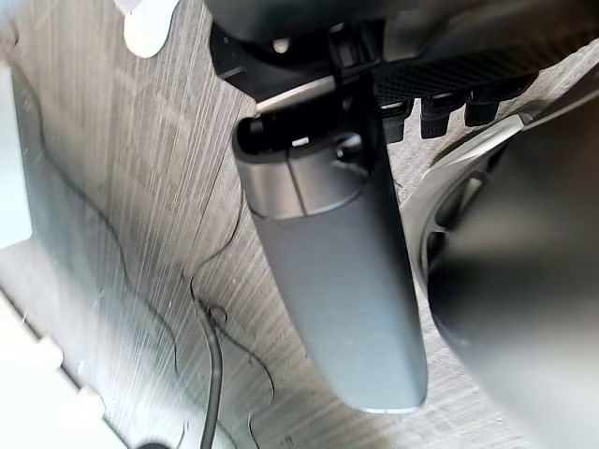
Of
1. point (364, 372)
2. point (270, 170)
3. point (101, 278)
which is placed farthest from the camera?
point (101, 278)

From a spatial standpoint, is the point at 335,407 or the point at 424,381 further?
the point at 335,407

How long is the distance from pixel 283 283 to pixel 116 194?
1.032 meters

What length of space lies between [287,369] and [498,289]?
0.916 metres

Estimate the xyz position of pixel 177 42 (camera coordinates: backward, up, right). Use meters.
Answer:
(-0.668, 0.442, -0.307)

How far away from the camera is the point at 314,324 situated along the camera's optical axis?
0.217 feet

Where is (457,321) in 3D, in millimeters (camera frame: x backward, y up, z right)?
(-81, -27, 43)

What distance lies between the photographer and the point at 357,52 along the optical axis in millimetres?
49

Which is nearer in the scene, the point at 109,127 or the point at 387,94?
the point at 387,94

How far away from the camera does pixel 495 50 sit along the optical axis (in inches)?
2.09

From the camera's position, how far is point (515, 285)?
0.215ft

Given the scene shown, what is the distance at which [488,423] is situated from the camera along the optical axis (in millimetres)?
704

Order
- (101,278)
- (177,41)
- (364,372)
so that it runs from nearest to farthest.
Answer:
(364,372)
(177,41)
(101,278)

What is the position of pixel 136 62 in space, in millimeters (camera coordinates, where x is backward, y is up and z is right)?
(-728, 431, -442)

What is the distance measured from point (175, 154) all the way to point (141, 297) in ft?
1.819

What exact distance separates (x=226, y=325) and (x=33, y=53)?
1048mm

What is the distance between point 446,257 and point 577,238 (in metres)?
0.031

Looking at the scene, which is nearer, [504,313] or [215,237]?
[504,313]

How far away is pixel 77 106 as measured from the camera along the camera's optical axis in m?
0.847

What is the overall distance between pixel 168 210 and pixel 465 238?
0.889 metres

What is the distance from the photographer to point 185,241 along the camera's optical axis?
855 mm

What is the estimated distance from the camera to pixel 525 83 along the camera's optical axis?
7.7 cm

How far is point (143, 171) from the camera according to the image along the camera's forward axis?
2.713 feet
